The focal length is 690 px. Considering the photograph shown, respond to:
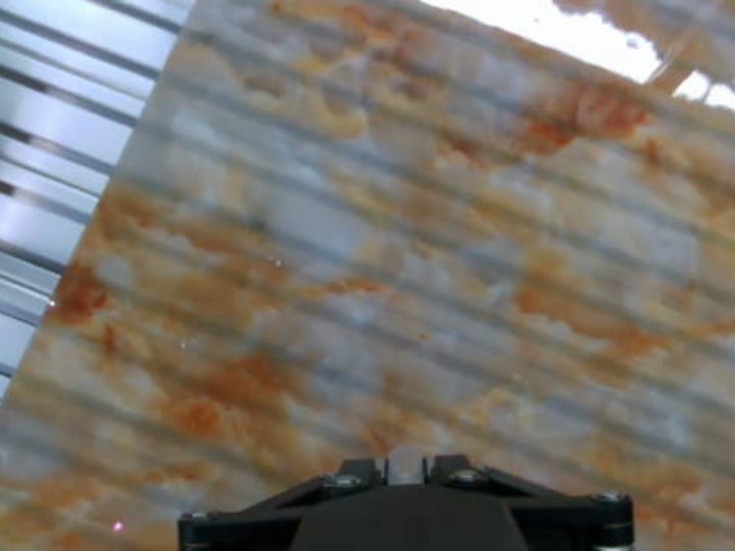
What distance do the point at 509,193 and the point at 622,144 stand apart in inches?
3.86

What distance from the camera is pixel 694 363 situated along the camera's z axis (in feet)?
1.661

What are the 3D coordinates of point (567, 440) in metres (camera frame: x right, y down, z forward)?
(0.147, 0.121, 0.500)

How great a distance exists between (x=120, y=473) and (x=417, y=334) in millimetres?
232

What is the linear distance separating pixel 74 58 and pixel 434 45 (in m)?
0.275

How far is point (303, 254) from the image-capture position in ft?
1.711

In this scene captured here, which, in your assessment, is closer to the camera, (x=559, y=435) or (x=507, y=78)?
(x=559, y=435)

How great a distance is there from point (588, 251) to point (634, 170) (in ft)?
0.244

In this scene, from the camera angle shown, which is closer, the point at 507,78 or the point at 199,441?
the point at 199,441

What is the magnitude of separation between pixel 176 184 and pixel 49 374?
0.537 feet

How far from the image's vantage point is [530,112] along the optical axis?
53.4cm

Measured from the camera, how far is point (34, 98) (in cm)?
54.2

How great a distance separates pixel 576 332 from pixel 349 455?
19.1 cm

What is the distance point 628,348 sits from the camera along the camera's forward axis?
1.668 feet

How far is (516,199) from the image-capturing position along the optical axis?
0.525 m

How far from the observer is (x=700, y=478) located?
0.494 meters

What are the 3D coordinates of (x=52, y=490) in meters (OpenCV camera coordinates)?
(-0.220, 0.151, 0.500)

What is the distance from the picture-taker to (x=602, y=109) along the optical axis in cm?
53.4

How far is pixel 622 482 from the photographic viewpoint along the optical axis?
495 mm

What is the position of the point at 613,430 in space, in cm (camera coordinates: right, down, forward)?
(18.1, 11.5, 50.0)
